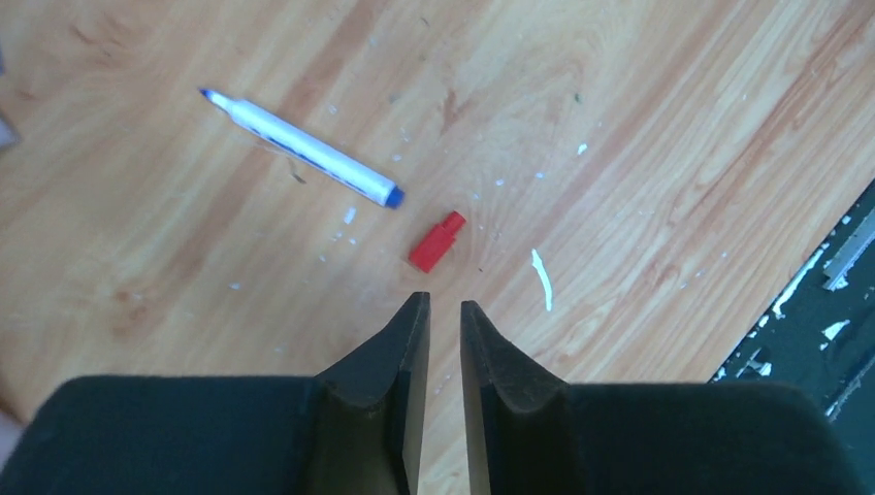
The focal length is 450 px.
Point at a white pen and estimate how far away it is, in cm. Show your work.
Pixel: (247, 113)
Edge pixels: (201, 88), (401, 201)
Size in the image = sqrt((401 - 201)^2 + (201 - 88)^2) = 230 px
Physical size: about 11.3 cm
Depth = focal length * physical size / size in the image = 450 * 11.3 / 230 = 22.1 cm
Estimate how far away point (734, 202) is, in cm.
23.8
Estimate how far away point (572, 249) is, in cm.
23.7
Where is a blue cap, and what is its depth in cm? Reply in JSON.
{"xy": [396, 196], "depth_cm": 22.5}
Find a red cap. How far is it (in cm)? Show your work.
Pixel: (435, 242)
Edge pixels: (417, 265), (460, 215)
Size in the image = sqrt((460 - 417)^2 + (265 - 215)^2) = 66 px
Physical size: about 3.4 cm
Depth = focal length * physical size / size in the image = 450 * 3.4 / 66 = 23.2 cm
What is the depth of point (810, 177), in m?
0.24
